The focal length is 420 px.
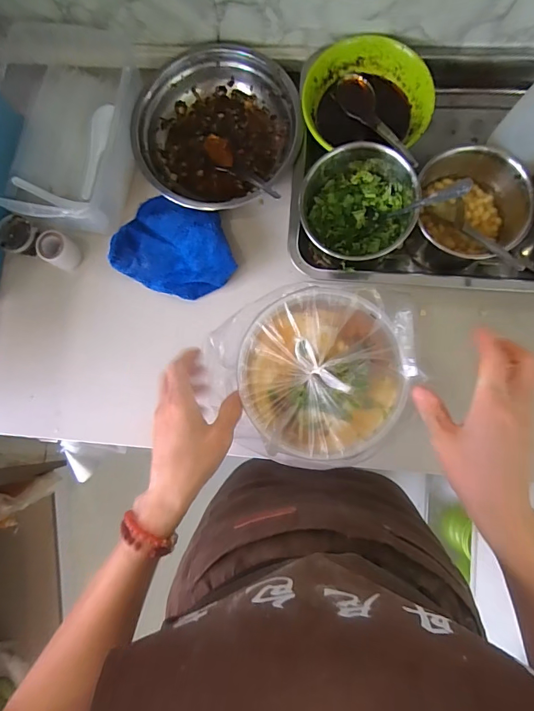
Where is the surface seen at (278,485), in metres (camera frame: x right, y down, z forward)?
(0.017, 0.184, 0.598)

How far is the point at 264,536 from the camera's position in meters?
0.405

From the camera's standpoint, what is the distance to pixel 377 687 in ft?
0.588

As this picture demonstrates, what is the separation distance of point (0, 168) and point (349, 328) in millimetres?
463

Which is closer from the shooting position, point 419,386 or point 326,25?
point 419,386

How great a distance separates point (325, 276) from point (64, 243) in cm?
31.8

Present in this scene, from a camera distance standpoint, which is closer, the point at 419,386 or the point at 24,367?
the point at 419,386

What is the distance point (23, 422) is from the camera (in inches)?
21.48

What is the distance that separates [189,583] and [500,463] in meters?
0.309

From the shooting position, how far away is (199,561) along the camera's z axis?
0.435 metres

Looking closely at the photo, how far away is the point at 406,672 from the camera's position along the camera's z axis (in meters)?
0.184

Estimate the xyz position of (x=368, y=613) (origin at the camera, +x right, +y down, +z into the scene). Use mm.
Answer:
(55, 139, 226)

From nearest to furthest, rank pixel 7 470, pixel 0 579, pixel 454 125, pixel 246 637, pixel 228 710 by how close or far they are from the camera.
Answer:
pixel 228 710 → pixel 246 637 → pixel 454 125 → pixel 0 579 → pixel 7 470

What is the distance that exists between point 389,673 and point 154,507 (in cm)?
18.7

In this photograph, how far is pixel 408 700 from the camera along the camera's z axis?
0.571 feet

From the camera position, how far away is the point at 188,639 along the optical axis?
8.32 inches

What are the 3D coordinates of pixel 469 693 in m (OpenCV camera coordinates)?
(0.086, 0.144, 0.179)

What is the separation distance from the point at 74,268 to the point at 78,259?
0.012 meters

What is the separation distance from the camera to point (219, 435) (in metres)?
0.336

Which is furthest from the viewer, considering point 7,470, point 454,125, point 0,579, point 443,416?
point 7,470

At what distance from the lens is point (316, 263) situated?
0.519 metres

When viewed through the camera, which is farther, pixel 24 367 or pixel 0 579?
pixel 0 579

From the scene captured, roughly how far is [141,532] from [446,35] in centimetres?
60.2
